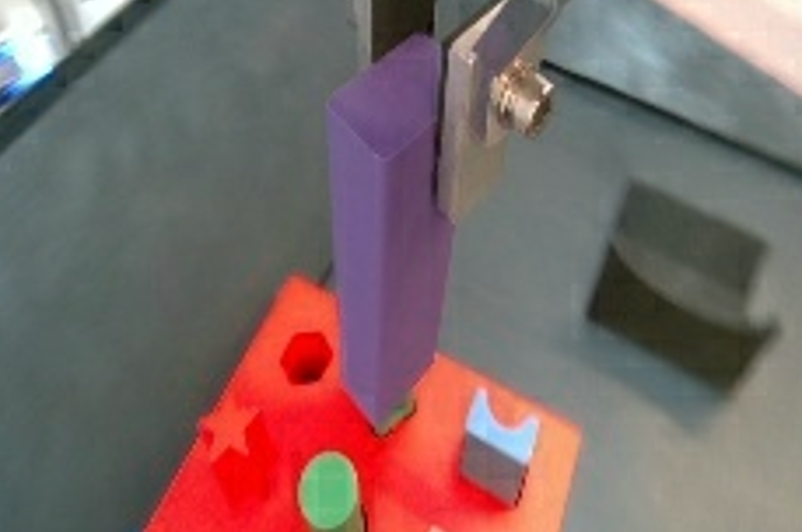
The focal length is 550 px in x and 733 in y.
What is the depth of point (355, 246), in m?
0.159
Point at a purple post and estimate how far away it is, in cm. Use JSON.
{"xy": [390, 243], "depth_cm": 14.8}
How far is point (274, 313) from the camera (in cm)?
41.3
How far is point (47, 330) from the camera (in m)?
0.343
